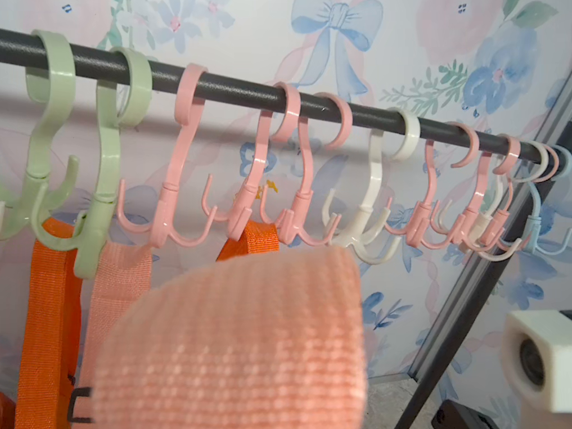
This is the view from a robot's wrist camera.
Can you tell me which is farther away, pixel <42, 392> or pixel <497, 262>?
[A] pixel <497, 262>
[B] pixel <42, 392>
=> [A] pixel <497, 262>
What's the depth of pixel <48, 231> in this frame?
[A] 414 mm
[B] 231 mm
=> [B] 231 mm
what depth is pixel <312, 82> at
[A] 545 mm
[B] 1447 mm
[C] 889 mm
[D] 2358 mm
=> [A] 545 mm
Guess how far pixel <302, 78> is from the lens.
[A] 536 mm
[B] 1040 mm
[C] 2021 mm
[D] 3926 mm
=> [A] 536 mm
